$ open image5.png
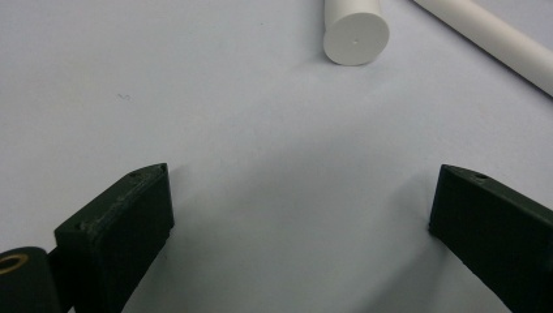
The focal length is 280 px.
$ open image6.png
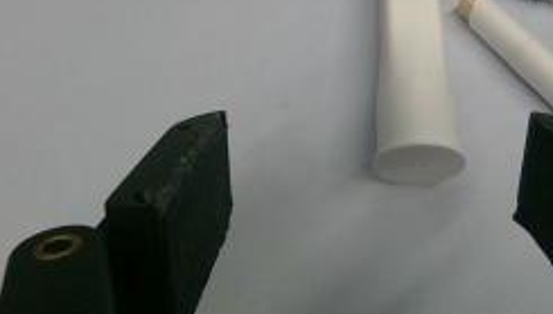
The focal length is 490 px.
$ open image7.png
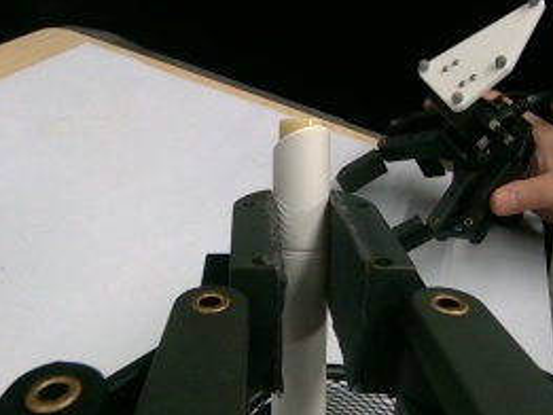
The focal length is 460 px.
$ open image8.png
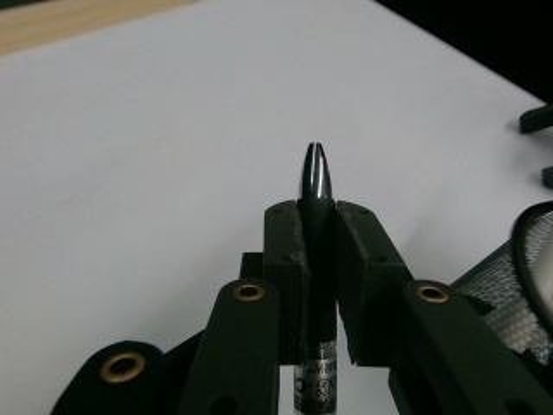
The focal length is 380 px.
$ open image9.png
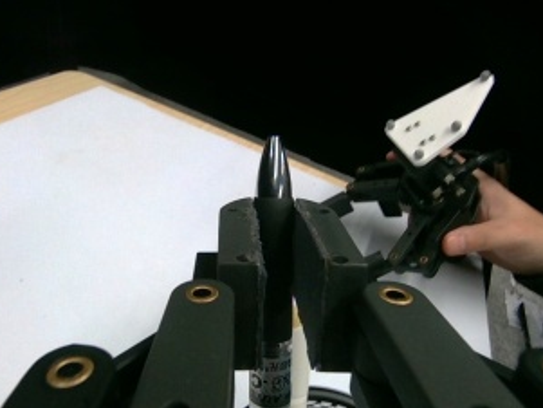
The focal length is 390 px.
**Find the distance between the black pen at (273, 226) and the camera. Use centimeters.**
About 10.2 cm.

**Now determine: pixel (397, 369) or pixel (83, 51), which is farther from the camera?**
Pixel (83, 51).

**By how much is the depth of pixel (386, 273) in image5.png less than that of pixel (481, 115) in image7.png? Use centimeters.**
19.3 cm.

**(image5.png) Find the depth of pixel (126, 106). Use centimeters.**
About 12.2 cm.

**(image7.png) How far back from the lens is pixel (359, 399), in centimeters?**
About 15.4 cm.

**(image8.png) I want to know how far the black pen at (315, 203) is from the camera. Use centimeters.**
About 10.4 cm.

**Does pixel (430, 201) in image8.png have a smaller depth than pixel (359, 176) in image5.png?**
No.

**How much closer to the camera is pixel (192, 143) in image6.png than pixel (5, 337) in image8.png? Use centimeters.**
9.1 cm.

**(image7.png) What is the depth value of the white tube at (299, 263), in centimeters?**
About 10.0 cm.

